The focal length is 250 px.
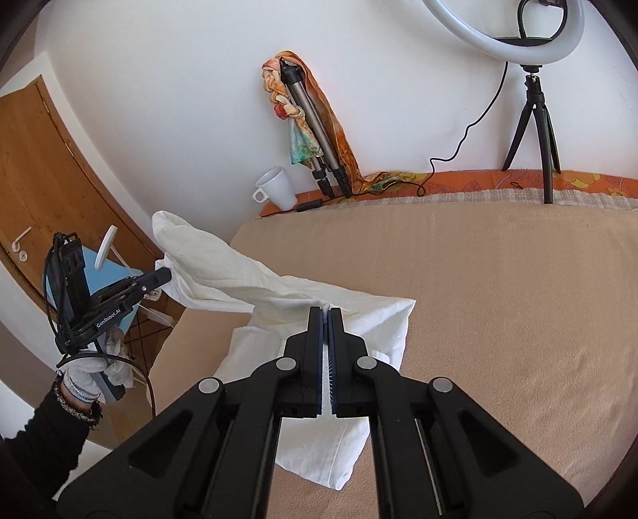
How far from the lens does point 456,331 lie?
217 mm

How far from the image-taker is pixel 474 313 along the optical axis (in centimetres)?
21.9

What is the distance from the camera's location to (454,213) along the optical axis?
0.334 metres

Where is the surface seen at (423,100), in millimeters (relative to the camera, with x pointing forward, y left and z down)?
(341, -178, -260)

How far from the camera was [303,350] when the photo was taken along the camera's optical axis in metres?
0.084

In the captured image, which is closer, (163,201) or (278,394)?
(278,394)

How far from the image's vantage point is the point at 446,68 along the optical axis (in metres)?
0.276

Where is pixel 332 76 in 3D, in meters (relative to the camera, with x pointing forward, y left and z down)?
(0.371, -0.023, -0.323)

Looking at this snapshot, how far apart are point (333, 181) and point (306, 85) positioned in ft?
0.714

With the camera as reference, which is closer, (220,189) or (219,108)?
(219,108)

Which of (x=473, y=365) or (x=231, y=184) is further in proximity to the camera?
(x=231, y=184)

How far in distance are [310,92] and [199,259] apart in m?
0.387

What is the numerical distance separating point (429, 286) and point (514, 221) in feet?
0.539

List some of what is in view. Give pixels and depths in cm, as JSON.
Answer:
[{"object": "bed", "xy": [499, 287], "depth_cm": 22.1}]

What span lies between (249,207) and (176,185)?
41.3 cm

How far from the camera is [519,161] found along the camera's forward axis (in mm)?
318

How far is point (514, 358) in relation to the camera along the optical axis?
0.531 ft

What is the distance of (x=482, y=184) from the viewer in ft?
1.173
